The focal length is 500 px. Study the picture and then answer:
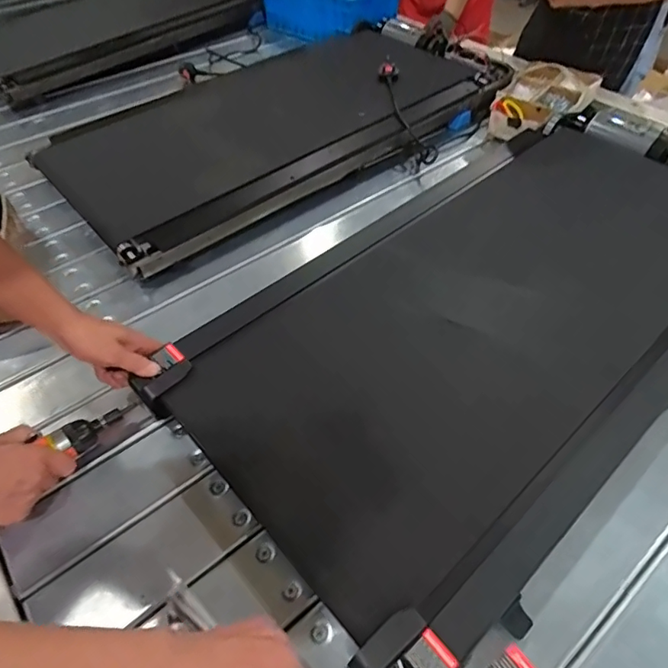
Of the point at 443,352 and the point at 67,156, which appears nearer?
the point at 443,352

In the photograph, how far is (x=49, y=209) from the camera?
1.024m

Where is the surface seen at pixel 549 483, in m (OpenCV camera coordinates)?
(0.234, 0.162, 0.542)

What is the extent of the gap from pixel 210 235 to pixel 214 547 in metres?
0.538

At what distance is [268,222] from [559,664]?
31.13 inches

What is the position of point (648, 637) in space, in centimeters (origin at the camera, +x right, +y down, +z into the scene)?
(31.6, 30.5, 50.1)

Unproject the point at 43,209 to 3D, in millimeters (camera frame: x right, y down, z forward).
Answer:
(-598, -256, 1024)

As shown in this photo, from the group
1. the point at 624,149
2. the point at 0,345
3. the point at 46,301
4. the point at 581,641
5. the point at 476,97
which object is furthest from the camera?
the point at 476,97

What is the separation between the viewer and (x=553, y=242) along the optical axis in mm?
750

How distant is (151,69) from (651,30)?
1.386 meters

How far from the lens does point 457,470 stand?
551 millimetres

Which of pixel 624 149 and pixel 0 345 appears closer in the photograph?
pixel 0 345

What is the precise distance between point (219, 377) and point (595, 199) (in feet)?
2.906

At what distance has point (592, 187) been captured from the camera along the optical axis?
1.053m

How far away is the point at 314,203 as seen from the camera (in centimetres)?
100.9

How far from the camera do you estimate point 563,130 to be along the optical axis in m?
1.031

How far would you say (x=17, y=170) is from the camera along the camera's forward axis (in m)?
1.093

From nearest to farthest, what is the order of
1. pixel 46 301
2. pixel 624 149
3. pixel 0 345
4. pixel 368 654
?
pixel 368 654, pixel 46 301, pixel 0 345, pixel 624 149

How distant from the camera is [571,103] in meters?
1.183

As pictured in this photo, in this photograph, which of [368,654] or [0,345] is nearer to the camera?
[368,654]

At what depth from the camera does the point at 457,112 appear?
1.195 metres

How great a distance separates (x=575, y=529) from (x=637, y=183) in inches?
30.56

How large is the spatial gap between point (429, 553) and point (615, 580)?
0.697 feet
